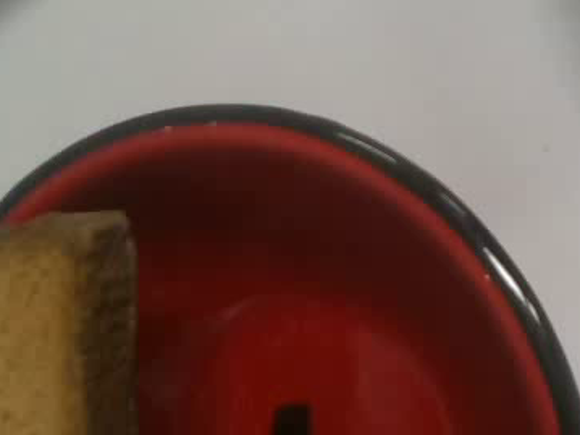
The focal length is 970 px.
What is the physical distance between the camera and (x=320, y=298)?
0.238 m

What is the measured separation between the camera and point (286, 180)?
0.206 m

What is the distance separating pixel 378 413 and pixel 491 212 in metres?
0.055

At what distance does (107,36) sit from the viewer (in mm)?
273

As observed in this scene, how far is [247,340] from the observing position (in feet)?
0.810

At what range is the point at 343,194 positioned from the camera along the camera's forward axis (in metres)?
0.201

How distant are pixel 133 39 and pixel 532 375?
148 mm

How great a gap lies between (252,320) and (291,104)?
0.184 feet

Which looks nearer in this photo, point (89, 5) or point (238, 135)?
point (238, 135)

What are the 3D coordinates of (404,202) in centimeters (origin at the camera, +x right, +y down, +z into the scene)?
(2.2, -0.3, 19.0)

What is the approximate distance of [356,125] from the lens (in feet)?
0.798

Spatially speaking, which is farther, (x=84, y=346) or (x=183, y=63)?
(x=183, y=63)

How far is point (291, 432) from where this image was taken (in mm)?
162

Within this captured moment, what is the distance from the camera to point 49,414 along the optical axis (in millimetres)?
188

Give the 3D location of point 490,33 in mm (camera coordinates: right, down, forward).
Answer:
(47, -44, 231)

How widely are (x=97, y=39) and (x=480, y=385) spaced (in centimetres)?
14.3

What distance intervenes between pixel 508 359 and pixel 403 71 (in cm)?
8.5

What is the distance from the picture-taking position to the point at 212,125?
201 mm

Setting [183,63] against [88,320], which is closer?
[88,320]

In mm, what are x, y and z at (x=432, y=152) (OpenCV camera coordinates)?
(34, -16, 235)

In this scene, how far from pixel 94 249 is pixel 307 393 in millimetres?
76
